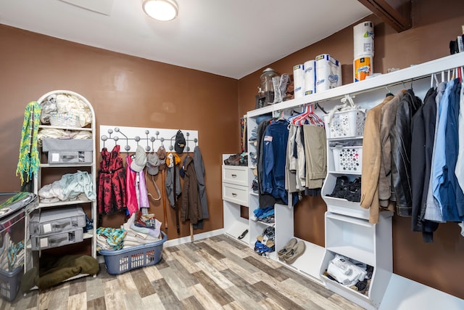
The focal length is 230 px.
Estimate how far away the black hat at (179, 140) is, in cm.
316.8
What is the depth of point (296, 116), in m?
2.492
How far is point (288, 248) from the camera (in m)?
2.625
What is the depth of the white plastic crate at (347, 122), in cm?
190.5
